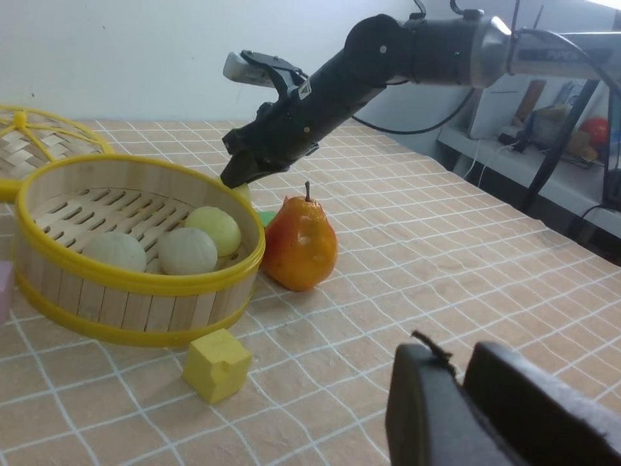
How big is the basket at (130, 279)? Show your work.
Actual size ≈ 19.2 cm
Opposite edges: (18, 237), (258, 265)
Apparent size = √((258 − 18)² + (265 − 237)²) = 242 px
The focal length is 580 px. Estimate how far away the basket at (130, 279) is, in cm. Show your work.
Depth = focal length × actual size ÷ apparent size = 580 × 19.2 ÷ 242 = 46.0 cm
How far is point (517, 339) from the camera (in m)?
0.60
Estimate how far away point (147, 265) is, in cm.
49.6
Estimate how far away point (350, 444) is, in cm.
41.9
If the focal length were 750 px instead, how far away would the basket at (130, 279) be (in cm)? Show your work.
Depth = focal length × actual size ÷ apparent size = 750 × 19.2 ÷ 242 = 59.5 cm
